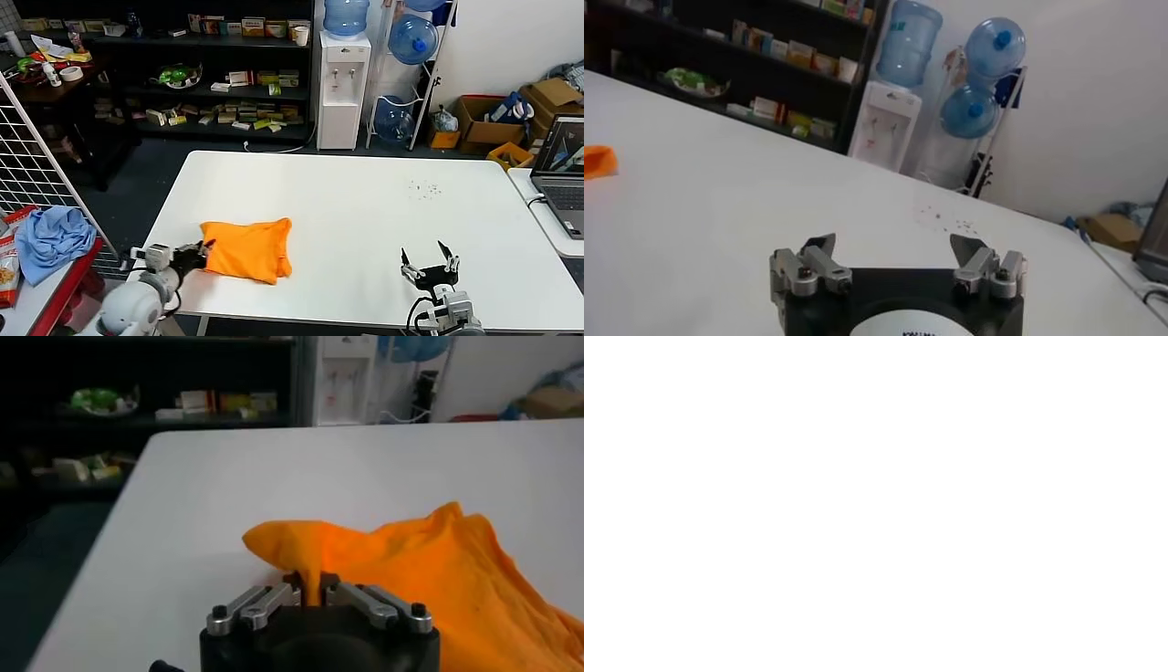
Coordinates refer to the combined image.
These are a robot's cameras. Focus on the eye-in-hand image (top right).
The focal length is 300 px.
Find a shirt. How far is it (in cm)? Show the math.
Position in the image: (599, 161)
Endpoints: (600, 145), (600, 176)
Apparent span = 176 − 145 = 31 px
Physical span ≈ 3.7 cm
Distance from the camera = focal length × physical span / apparent span = 300 × 3.7 / 31 = 35.8 cm
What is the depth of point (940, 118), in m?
1.593
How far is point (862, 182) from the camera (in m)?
0.572
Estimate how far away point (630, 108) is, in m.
0.570
